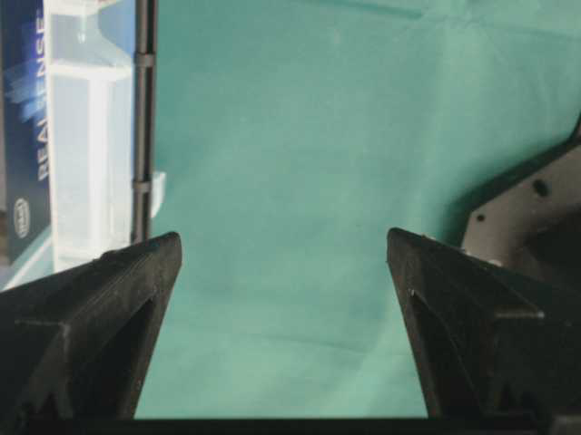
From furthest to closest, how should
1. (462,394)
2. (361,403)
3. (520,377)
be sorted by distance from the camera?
1. (361,403)
2. (462,394)
3. (520,377)

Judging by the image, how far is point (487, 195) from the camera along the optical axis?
0.39 meters

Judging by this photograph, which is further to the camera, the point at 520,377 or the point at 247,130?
the point at 247,130

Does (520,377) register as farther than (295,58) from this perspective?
No

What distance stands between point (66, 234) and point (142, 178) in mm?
68

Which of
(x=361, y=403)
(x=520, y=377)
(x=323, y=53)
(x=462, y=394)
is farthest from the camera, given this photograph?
(x=361, y=403)

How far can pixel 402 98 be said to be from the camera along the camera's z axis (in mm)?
366

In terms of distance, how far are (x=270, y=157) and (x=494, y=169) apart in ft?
0.48

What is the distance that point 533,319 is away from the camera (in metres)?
0.09

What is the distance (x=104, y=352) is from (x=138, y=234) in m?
0.17

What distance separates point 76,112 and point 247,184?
0.645 ft

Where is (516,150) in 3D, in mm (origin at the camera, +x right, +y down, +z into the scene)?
(150, -44, 378)

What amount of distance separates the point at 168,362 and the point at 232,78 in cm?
22.7

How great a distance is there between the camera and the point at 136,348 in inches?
4.98

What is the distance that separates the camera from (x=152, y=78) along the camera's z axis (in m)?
0.27

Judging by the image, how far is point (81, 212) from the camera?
0.717 feet

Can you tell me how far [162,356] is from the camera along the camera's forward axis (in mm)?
454

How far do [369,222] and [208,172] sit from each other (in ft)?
0.38

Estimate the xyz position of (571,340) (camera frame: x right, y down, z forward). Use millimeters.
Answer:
(41, 17, 82)

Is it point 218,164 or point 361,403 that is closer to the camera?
point 218,164

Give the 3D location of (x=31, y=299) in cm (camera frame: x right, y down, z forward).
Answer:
(-4.3, 1.4, 10.0)

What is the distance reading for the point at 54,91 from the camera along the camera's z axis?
200mm

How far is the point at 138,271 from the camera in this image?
0.408 feet
